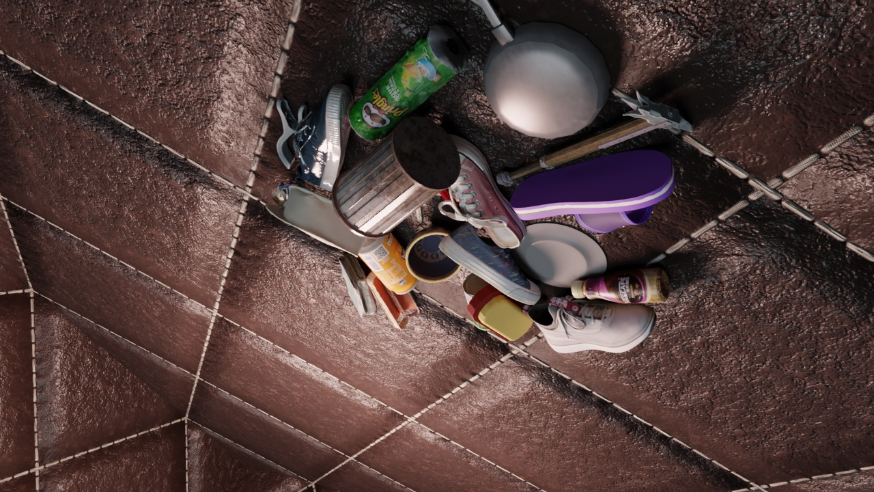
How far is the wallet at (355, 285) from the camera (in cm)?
141.3
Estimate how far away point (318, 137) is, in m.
1.01
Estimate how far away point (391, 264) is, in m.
1.25
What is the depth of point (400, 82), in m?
0.89
